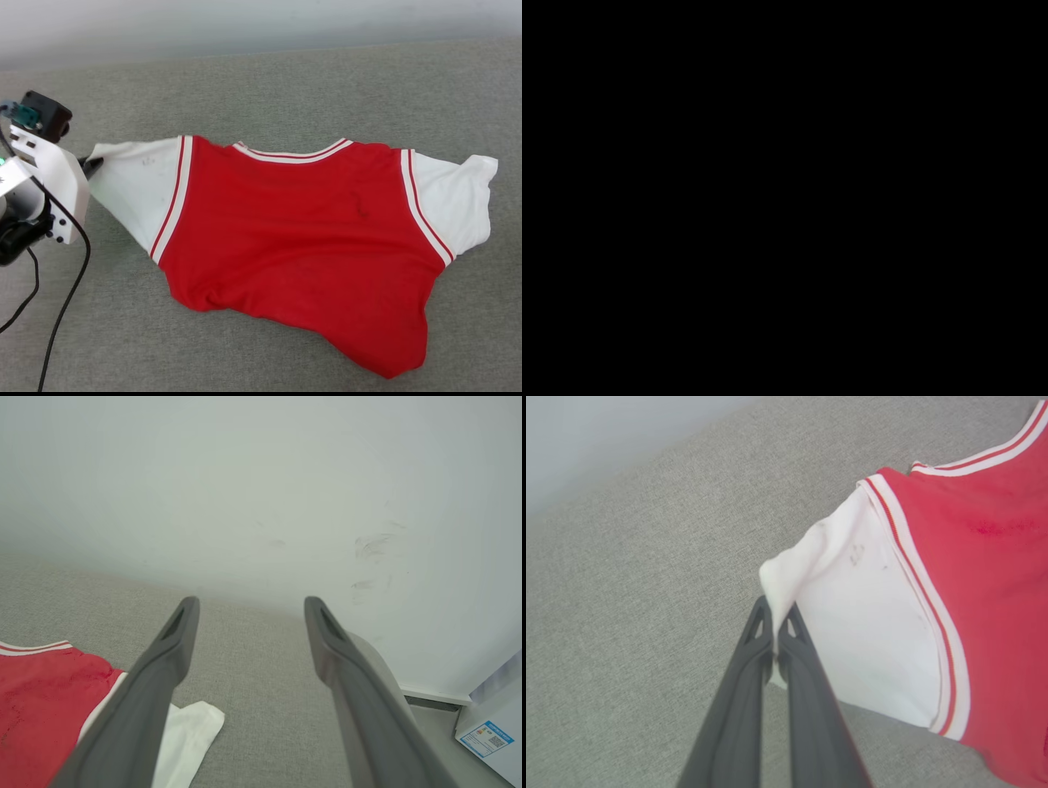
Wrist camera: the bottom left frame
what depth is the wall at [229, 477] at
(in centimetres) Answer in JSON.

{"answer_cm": 47.1}

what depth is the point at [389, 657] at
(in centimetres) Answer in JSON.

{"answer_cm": 72.5}

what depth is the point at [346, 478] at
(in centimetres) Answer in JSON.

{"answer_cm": 47.4}

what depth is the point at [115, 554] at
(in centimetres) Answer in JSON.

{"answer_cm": 55.3}

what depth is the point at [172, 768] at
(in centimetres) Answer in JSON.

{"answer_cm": 22.3}

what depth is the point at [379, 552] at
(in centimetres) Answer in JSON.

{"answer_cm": 55.4}

